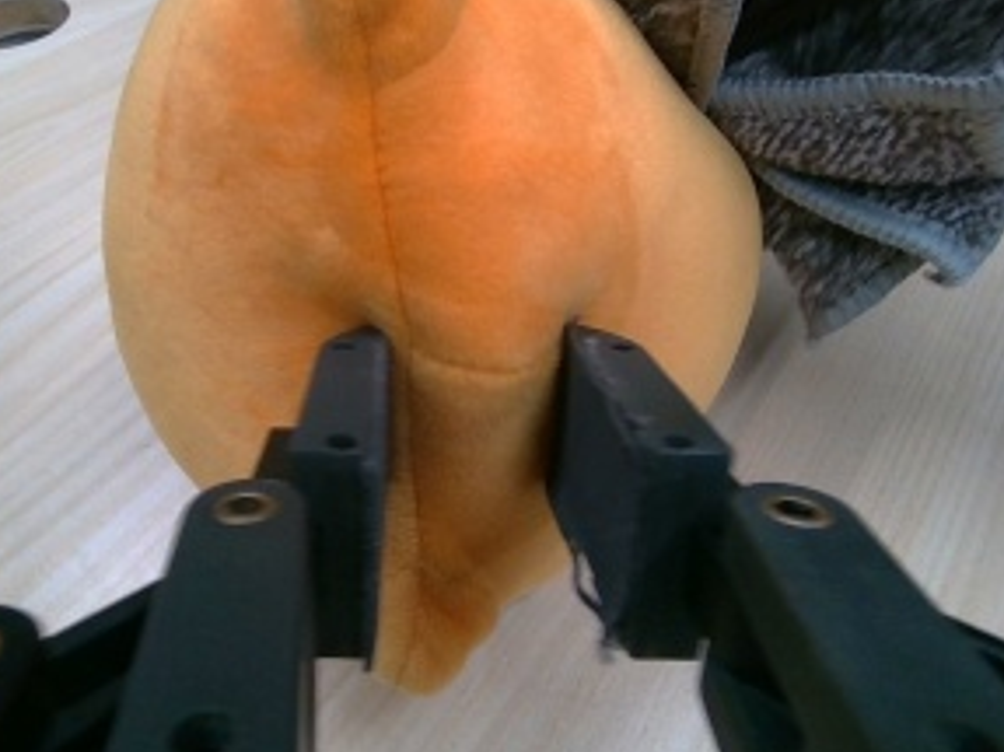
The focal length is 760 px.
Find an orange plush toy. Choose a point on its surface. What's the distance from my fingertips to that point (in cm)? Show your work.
Where the fingertips would meet: pixel (474, 403), depth ≈ 11.4 cm
Orange plush toy: pixel (421, 162), depth ≈ 9.0 cm
Forward = object depth - fingertip depth = 9.0 - 11.4 = -2.4 cm
Right of the fingertips ≈ -0.8 cm
Down from the fingertips ≈ -3.0 cm
Straight-line distance = √(forward² + right² + down²) = √((-2.4)² + (-0.8)² + (-3.0)²) = 3.9 cm
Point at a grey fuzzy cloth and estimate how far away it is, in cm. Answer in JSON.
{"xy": [879, 113], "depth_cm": 12.2}
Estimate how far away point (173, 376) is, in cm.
11.8
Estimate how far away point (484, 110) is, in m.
0.090
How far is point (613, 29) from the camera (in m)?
0.100
